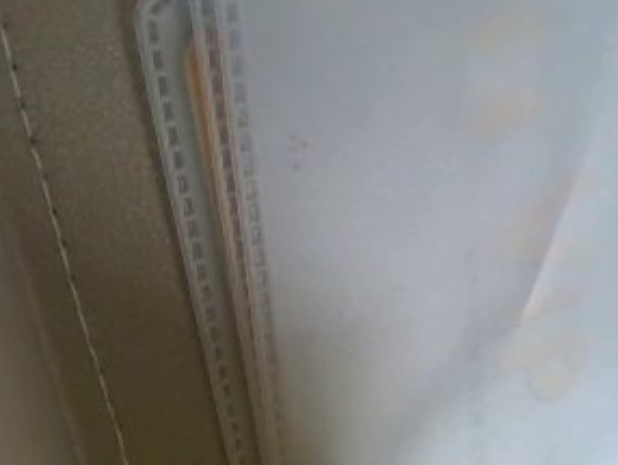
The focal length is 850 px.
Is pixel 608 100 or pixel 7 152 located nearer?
pixel 7 152

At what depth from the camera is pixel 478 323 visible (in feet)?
0.304

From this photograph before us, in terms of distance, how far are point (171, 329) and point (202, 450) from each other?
0.013 m

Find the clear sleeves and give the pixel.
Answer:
[474,232]

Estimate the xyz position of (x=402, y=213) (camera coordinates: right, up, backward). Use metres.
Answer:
(0.009, 0.002, -0.086)

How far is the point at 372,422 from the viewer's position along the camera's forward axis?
89 millimetres

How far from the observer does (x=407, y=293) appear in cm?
8.8

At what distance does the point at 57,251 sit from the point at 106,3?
0.072 feet

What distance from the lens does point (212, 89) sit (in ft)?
0.250

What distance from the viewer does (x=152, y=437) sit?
0.082 m

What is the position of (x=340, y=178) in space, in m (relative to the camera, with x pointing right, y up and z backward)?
(0.003, 0.005, -0.082)

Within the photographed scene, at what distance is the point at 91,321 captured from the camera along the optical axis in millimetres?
78

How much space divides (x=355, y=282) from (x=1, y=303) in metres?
0.034

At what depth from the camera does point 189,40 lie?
0.248ft

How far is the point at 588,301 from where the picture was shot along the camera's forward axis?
3.90 inches
